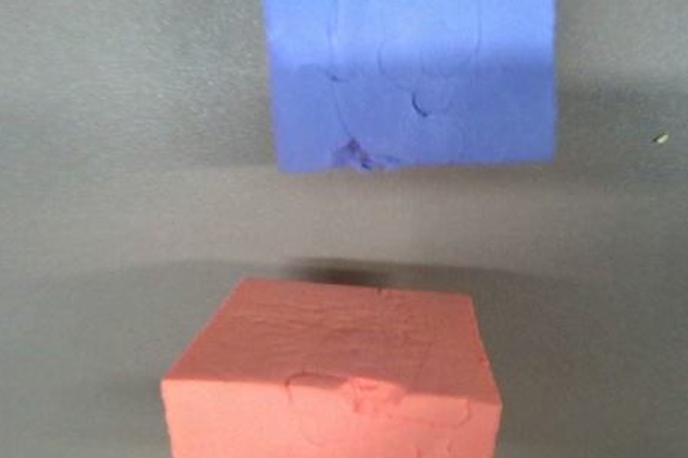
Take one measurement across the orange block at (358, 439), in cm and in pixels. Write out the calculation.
True size ≈ 6.3 cm
Edge pixels: (172, 441), (495, 439)
Size in the image = sqrt((495 - 172)^2 + (441 - 439)^2) = 323 px
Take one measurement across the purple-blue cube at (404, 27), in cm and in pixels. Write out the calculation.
True size ≈ 6.0 cm
Edge pixels: (268, 27), (553, 27)
Size in the image = 553 - 268 = 285 px
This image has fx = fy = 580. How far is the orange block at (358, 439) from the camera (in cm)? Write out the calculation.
Distance from the camera = focal length * true size / size in the image = 580 * 6.3 / 323 = 11.3 cm
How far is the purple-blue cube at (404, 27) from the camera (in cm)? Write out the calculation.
Distance from the camera = focal length * true size / size in the image = 580 * 6.0 / 285 = 12.2 cm
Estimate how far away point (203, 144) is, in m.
0.184
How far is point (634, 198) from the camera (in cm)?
18.9
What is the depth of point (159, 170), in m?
0.187
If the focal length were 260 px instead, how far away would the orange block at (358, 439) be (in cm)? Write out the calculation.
Distance from the camera = focal length * true size / size in the image = 260 * 6.3 / 323 = 5.1 cm
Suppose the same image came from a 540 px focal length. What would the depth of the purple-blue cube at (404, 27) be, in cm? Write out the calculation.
Distance from the camera = focal length * true size / size in the image = 540 * 6.0 / 285 = 11.4 cm
